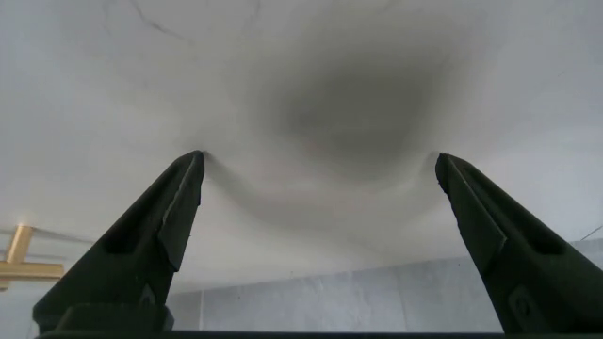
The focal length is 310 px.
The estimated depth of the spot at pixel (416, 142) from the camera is 6.3 inches.
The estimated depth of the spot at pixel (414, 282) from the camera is 23.5 inches.
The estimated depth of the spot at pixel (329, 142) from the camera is 6.1 inches.
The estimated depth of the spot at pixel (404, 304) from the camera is 23.4 inches.
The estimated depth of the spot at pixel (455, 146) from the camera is 6.5 inches.
